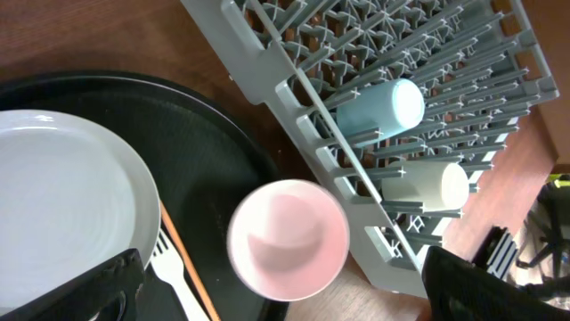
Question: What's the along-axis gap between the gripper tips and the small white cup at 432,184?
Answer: About 228 millimeters, forward only.

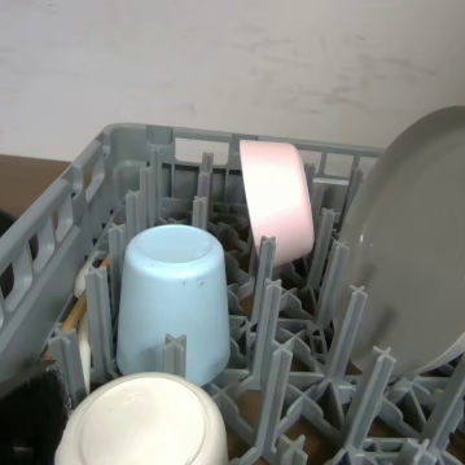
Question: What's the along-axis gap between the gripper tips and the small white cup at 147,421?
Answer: About 33 millimeters, forward only.

